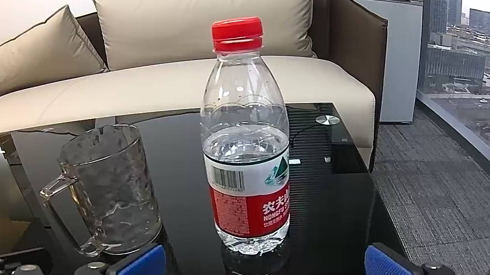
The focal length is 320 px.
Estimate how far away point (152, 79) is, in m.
0.937
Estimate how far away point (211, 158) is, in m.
0.222
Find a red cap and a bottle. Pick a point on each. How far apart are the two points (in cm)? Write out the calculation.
Red cap: pixel (240, 34), depth: about 18.7 cm
Bottle: pixel (242, 115), depth: about 20.7 cm
Offset across the image: about 5.1 cm
Depth offset = 20.7 - 18.7 = 2.0 cm
Total distance = sqrt(offset across the image^2 + depth offset^2) = sqrt(5.1^2 + 2.0^2) = 5.5 cm
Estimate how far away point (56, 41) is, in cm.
108.7
